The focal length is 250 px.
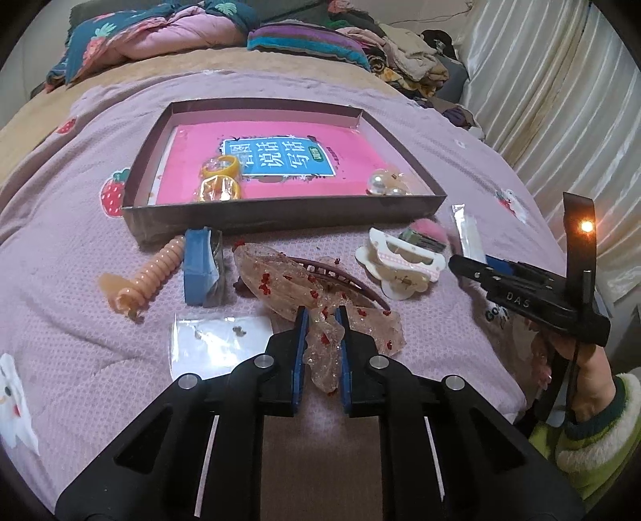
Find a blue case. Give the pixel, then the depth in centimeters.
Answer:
(198,269), 13.0 centimeters

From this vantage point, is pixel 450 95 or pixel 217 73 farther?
pixel 450 95

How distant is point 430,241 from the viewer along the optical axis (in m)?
0.20

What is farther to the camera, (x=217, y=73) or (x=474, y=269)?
(x=217, y=73)

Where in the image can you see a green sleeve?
[603, 465]

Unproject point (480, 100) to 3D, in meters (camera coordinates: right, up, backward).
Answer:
(1.211, 1.167, -1.291)

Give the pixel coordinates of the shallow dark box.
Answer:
(281,209)

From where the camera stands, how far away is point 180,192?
0.653ft

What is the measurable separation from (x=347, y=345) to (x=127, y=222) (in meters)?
0.17

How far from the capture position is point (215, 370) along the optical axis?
4.73 inches

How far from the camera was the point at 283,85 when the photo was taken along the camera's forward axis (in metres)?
0.44

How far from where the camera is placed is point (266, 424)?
11.2 centimetres

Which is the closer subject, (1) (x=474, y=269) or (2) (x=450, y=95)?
(1) (x=474, y=269)

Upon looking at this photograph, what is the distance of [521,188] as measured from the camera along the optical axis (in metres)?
0.45

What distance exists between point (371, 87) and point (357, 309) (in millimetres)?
808

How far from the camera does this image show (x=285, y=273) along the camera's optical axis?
0.13m

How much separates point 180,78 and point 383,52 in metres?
1.48

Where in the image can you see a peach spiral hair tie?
(148, 277)

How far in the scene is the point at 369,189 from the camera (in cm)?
25.7

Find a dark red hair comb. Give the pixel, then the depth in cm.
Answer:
(345,277), 14.8 cm

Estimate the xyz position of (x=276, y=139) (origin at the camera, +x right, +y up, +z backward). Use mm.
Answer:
(-55, 148, -286)

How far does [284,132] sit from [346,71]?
0.76 metres
